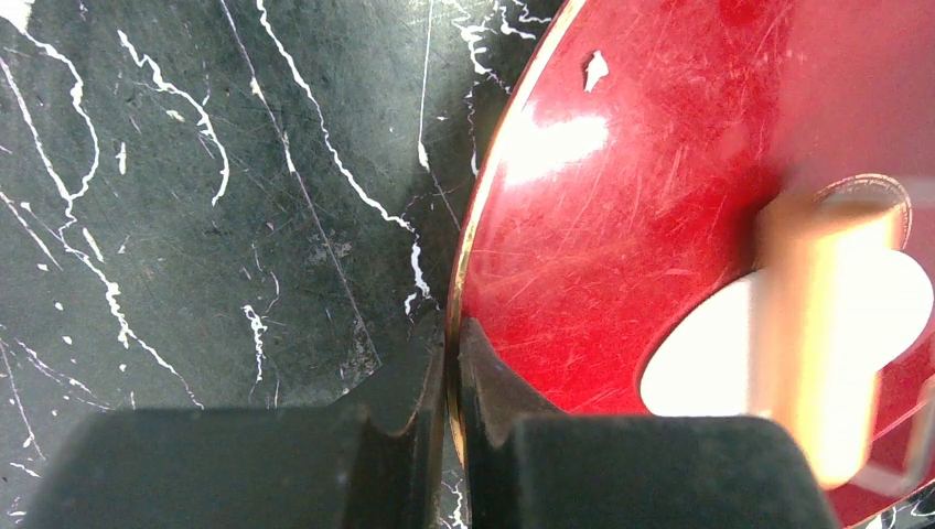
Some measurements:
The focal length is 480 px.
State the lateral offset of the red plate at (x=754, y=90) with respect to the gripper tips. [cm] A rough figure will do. right 9 centimeters
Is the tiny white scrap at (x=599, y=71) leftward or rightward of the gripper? right
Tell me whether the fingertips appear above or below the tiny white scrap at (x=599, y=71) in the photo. below
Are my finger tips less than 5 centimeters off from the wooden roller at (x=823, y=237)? no
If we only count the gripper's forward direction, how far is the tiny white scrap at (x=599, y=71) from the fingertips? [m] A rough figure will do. 0.04 meters
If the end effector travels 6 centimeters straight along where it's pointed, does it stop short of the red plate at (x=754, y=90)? no
